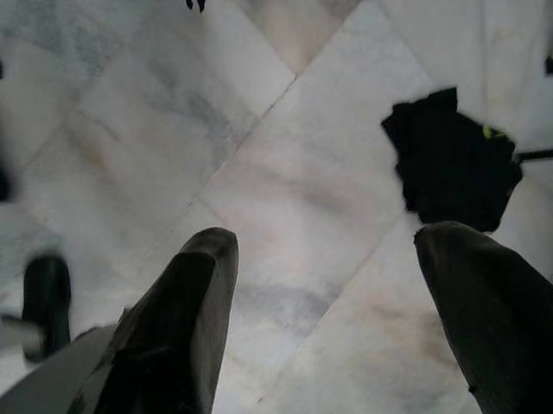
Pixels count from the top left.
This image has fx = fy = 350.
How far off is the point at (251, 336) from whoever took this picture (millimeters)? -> 661
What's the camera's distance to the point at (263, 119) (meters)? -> 0.642
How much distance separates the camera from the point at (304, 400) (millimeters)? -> 687
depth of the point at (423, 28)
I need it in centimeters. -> 68.9
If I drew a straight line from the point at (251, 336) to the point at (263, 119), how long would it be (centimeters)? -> 41.2
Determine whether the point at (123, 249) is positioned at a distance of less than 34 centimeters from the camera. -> No
